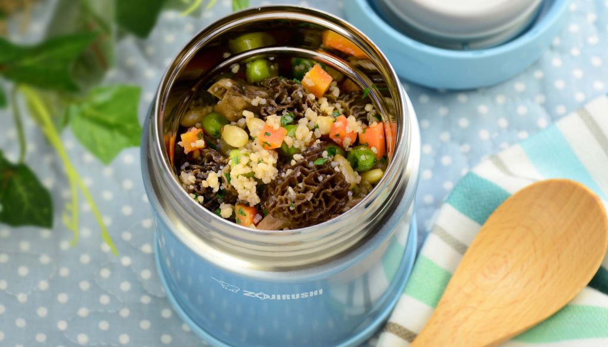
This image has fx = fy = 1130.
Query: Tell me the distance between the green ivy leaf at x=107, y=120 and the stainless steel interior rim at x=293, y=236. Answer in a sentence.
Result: The stainless steel interior rim at x=293, y=236 lies at a distance from the green ivy leaf at x=107, y=120 of about 9.7 centimetres.
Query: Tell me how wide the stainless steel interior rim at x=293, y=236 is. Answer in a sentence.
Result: Side to side, the width of the stainless steel interior rim at x=293, y=236 is about 8.6 centimetres.
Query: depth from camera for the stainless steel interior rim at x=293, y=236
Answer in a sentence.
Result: From where the picture was taken, the stainless steel interior rim at x=293, y=236 is about 35.1 centimetres away.
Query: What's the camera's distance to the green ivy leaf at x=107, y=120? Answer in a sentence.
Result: Relative to the camera, the green ivy leaf at x=107, y=120 sits at a depth of 40.9 centimetres.
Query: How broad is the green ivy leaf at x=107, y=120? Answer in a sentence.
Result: The width across the green ivy leaf at x=107, y=120 works out to 2.8 centimetres.
